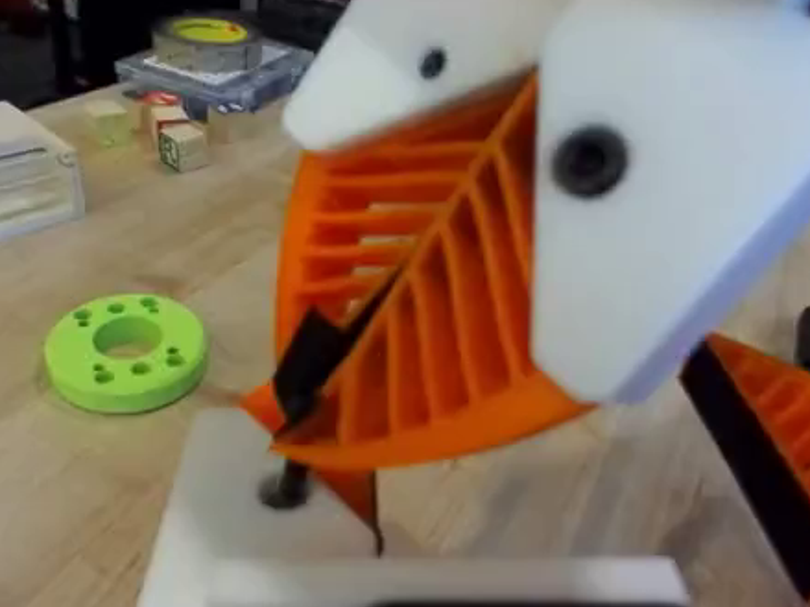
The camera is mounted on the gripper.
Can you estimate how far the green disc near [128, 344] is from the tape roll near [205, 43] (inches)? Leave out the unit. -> 15.9
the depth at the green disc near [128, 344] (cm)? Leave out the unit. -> 40.5
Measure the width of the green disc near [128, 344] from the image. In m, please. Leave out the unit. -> 0.086
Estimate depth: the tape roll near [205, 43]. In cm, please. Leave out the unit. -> 67.9
